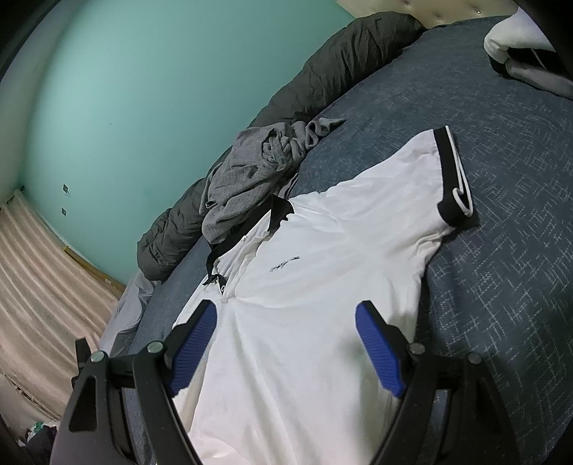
Along the optical axis, what's the offset from the surface at (323,350) to the dark duvet seen at (322,89)? Reply in plain English.
How much farther the dark duvet seen at (322,89) is than the surface at (323,350) from the camera: 44.9 cm.
What distance separates the green wall seen at (143,89) from the surface at (428,269)? Reply in plain English.
The green wall seen at (143,89) and the surface at (428,269) sit about 145.9 cm from each other.
Do you think the surface at (114,138) or the surface at (225,340) is closer to the camera? Reply in plain English.
From the camera's viewpoint, the closer of the surface at (114,138) and the surface at (225,340) is the surface at (225,340).
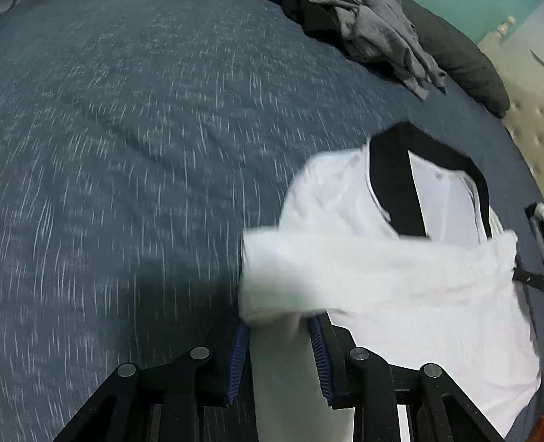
What distance separates the surface at (250,257) from the surface at (131,201)? Reply in plain English.
The surface at (250,257) and the surface at (131,201) sit about 6.8 cm from each other.
Do you think the surface at (168,332) or the surface at (250,257) is closer to the camera? Reply in plain English.
From the camera's viewpoint, the closer of the surface at (168,332) and the surface at (250,257) is the surface at (168,332).
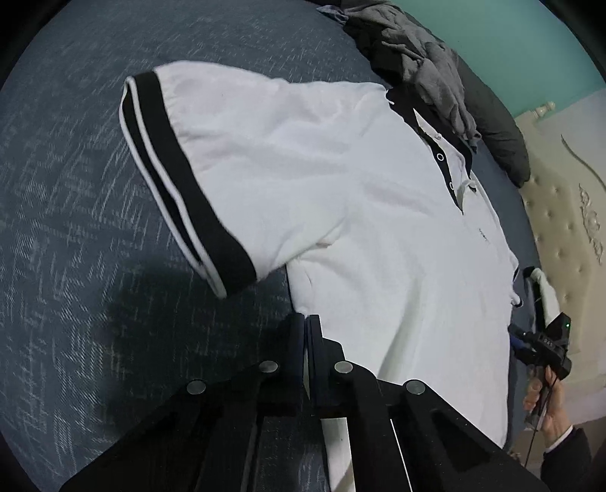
What distance separates the white polo shirt seen at (341,197) from the surface at (347,94)? Reply in plain English.
The white polo shirt seen at (341,197) and the surface at (347,94) sit about 12.1 cm from each other.
Do you think the surface at (311,311) or the surface at (347,94) is closer to the camera? Reply in plain English.
From the camera's viewpoint, the closer of the surface at (311,311) and the surface at (347,94) is the surface at (311,311).
